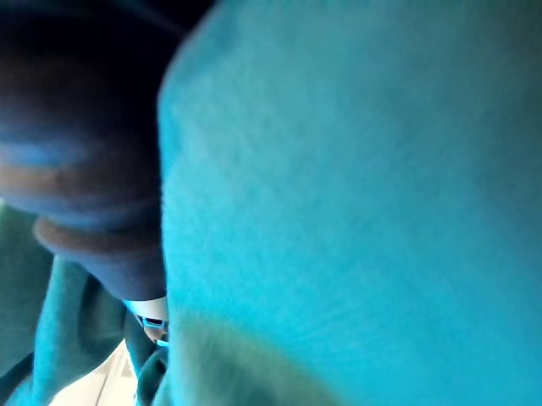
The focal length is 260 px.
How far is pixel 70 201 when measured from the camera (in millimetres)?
71

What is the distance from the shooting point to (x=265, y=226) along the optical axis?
63 mm

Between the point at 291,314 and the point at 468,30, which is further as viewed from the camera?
the point at 291,314

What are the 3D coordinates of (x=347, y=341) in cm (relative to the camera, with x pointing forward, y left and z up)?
(6.2, -2.0, -3.1)

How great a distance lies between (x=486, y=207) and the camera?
0.049m

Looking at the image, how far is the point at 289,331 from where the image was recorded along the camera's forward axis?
0.067 meters

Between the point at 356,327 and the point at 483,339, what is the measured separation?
0.025m

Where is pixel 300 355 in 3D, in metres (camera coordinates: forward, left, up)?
(0.067, -0.009, -0.038)

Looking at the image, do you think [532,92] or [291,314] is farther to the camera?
[291,314]

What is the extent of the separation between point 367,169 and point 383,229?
0.014 meters

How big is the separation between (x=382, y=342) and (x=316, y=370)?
0.062ft

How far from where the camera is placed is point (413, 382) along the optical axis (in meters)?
0.058

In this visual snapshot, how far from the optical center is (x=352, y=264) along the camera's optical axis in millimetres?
59

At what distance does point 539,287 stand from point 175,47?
0.258 feet

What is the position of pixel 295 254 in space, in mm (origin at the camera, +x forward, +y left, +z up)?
(63, -8, -10)

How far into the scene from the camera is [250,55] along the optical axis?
4.6 cm

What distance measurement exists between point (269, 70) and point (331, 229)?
36 millimetres

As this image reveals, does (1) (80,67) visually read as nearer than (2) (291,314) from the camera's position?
Yes

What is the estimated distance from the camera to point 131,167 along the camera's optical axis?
6.4cm

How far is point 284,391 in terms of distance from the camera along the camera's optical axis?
67mm
